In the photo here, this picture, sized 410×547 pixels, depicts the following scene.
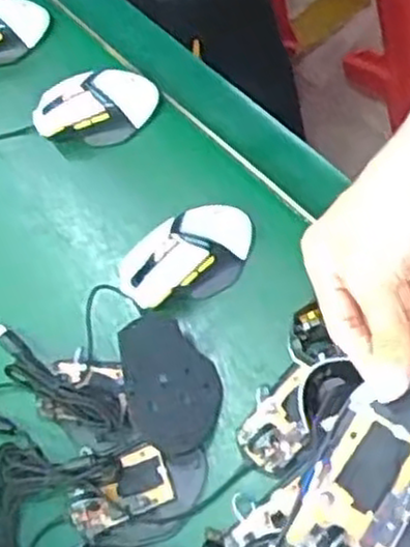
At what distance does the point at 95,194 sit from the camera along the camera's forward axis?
0.746m

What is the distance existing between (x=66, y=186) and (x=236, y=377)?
26.1 cm

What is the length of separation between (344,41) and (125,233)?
1.097 m

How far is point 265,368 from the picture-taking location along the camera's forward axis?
2.071 ft

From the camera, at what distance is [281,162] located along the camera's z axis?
69.4 cm

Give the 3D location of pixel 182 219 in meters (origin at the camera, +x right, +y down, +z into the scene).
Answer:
(-0.018, -0.047, 0.673)

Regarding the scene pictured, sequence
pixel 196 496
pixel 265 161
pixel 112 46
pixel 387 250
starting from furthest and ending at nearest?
pixel 112 46 > pixel 265 161 > pixel 196 496 > pixel 387 250

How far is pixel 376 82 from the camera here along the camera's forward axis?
4.524 feet

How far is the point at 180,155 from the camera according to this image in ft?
2.403

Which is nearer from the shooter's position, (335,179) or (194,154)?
(335,179)

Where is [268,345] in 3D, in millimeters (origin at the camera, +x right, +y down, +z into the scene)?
(52, 58, 636)

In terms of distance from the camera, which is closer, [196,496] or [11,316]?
[196,496]

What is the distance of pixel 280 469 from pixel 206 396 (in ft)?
0.274

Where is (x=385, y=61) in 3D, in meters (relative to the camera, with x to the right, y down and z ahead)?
(0.321, -0.378, 1.351)

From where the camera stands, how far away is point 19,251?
0.750 metres

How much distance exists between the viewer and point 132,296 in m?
0.665

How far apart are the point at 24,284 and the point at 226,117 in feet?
0.786

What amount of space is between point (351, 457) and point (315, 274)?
95 millimetres

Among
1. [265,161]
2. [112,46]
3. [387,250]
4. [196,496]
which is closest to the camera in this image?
[387,250]

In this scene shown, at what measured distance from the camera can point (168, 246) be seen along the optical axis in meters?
0.664

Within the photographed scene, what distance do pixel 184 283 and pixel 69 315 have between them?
0.383ft

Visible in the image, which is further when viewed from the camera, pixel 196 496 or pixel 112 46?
pixel 112 46

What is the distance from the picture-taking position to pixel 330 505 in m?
0.361
